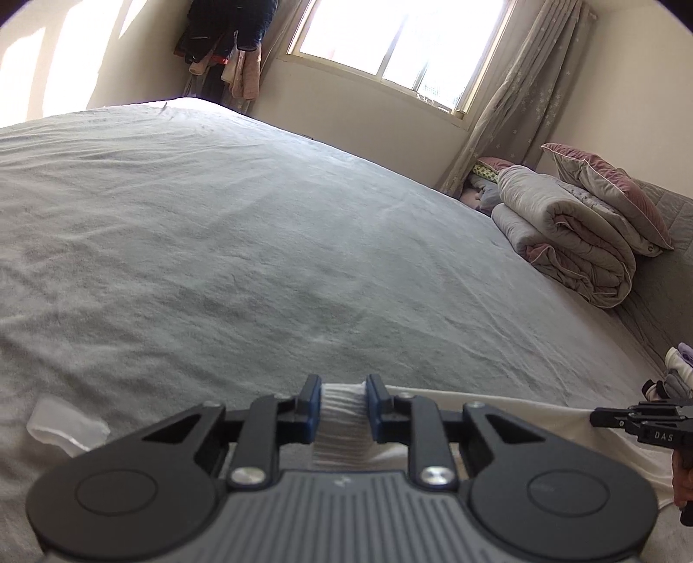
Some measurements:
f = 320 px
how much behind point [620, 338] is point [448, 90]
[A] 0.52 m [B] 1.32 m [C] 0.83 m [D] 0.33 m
[B]
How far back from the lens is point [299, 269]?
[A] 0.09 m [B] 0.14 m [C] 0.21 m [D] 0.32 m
[D]
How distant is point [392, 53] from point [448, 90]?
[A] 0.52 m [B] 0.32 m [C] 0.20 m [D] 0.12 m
[A]
